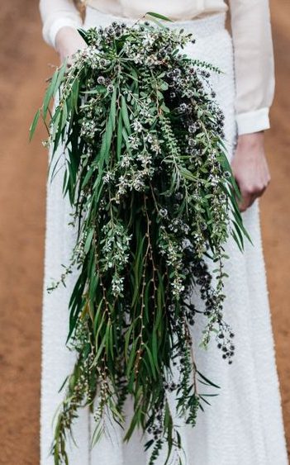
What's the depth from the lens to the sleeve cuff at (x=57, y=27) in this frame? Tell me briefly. 7.0 ft, roughly.
